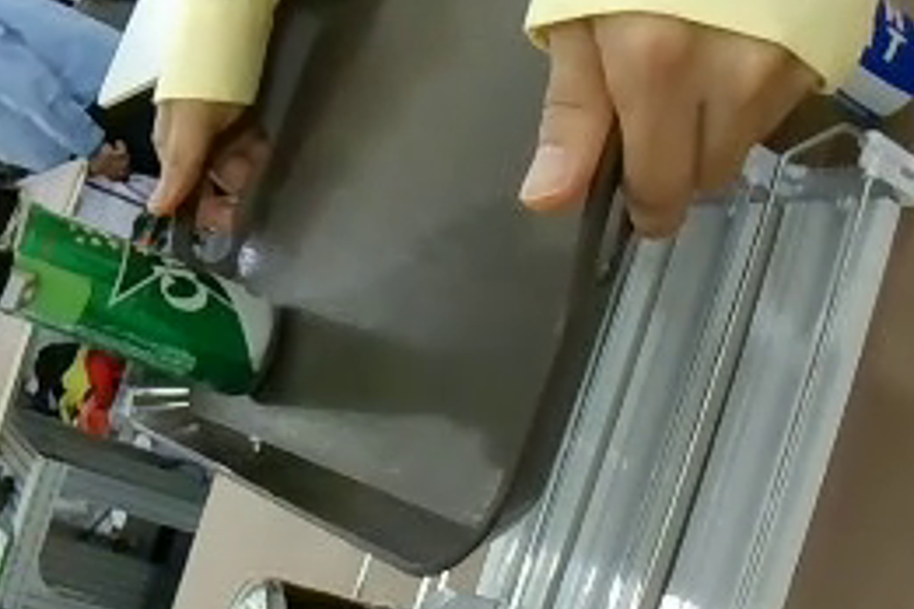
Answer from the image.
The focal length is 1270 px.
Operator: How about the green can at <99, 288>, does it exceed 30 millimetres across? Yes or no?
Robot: yes
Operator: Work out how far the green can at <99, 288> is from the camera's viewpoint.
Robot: 542 millimetres
